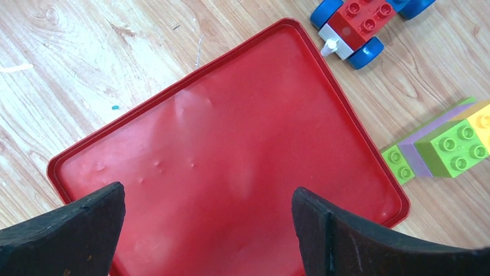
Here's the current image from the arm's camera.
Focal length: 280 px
the flat red lid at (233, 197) left-right relation to gripper: right
left or right from the fingertips to the toy car: right
the flat red lid forward separation from the fingertips along the approach axis: 4.7 centimetres
forward gripper travel left to the toy car: 11.9 centimetres
